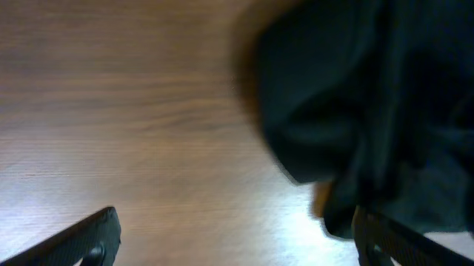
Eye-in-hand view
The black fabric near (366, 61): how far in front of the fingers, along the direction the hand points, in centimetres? 9.2cm.
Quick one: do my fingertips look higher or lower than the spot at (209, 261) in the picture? Higher.
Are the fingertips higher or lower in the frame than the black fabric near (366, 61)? Lower.
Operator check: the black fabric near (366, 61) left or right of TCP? Right.
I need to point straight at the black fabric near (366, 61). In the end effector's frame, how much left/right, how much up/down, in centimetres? Right by 8.6cm, then up by 4.5cm.
